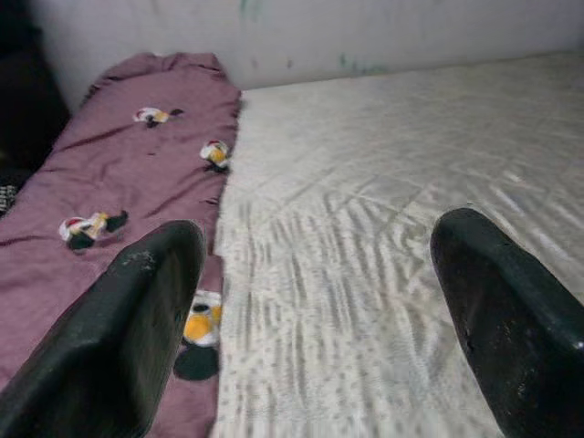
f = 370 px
please estimate depth for pixel x=432, y=351
(Unit: millimeters)

445 millimeters

please estimate depth for pixel x=439, y=125
(Unit: millimeters)

908 millimeters

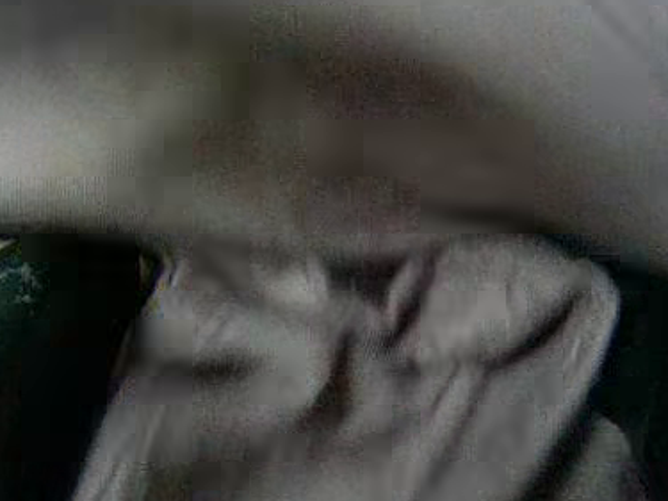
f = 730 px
please estimate depth for pixel x=391, y=398
(Unit: millimeters)

82 millimeters

please estimate depth for pixel x=212, y=419
(Unit: millimeters)

78 millimeters

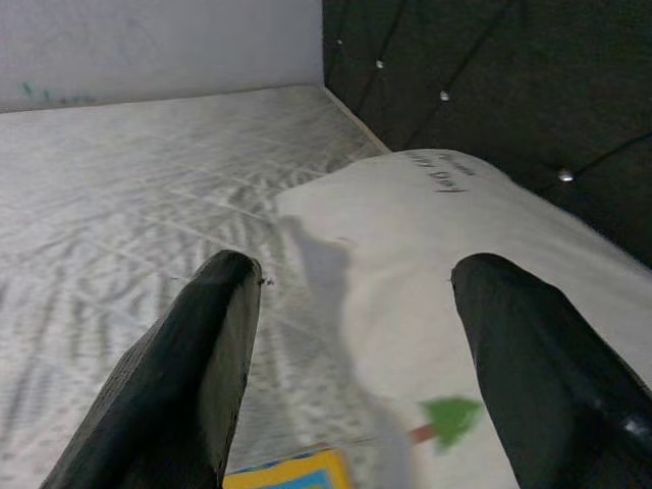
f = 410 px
please estimate depth for pixel x=422, y=118
(Unit: millimeters)

777 millimeters

please estimate depth for pixel x=41, y=316
(Unit: millimeters)

547 millimeters

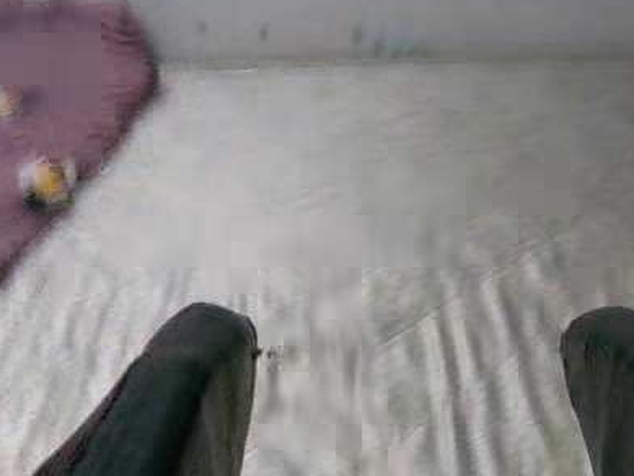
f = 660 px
please estimate depth for pixel x=431, y=240
(Unit: millimeters)

750 millimeters

please estimate depth for pixel x=473, y=111
(Unit: millimeters)

1053 millimeters

